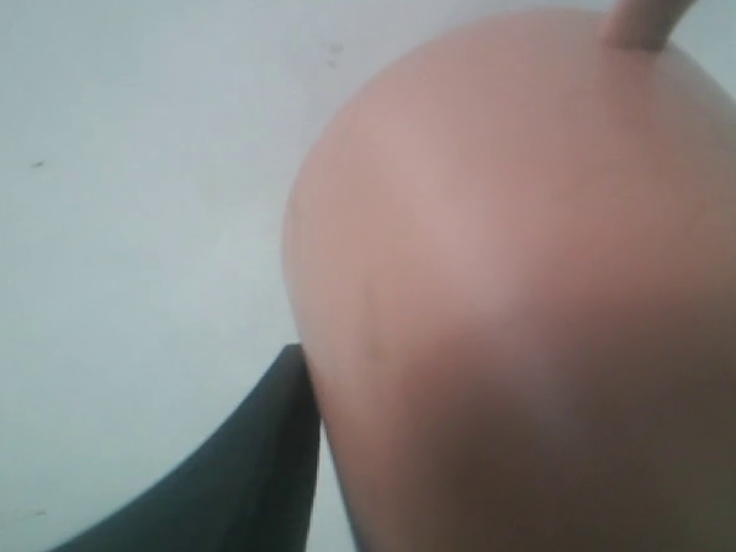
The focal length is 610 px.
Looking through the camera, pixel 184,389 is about 15.5 cm away.
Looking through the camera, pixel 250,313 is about 14.3 cm away.
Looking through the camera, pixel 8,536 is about 18.4 cm away.
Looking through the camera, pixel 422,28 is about 10.7 cm away.
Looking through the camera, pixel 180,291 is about 13.6 cm away.
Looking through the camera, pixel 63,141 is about 11.1 cm away.
